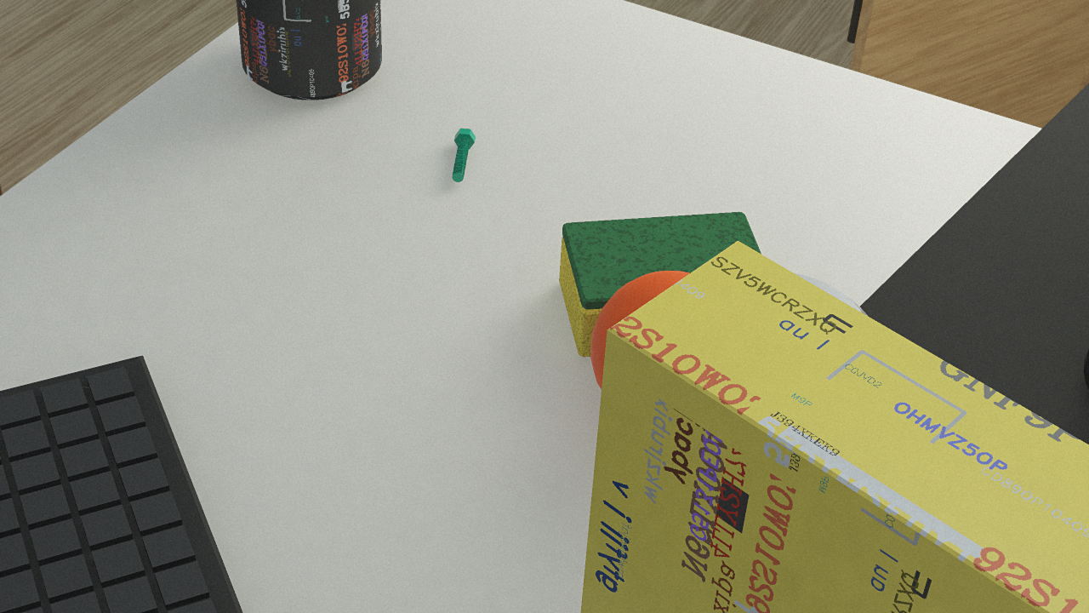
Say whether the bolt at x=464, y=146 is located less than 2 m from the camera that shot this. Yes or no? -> Yes
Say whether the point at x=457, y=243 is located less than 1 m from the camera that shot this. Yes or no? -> Yes
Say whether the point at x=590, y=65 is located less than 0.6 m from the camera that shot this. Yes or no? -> No
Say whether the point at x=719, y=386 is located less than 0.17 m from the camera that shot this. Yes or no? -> No
